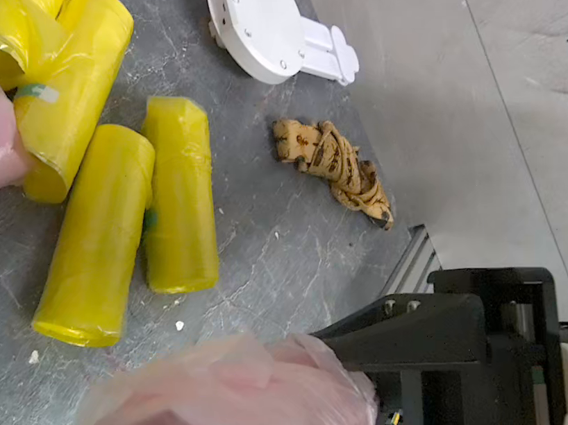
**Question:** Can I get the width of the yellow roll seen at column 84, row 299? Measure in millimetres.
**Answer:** ~47 mm

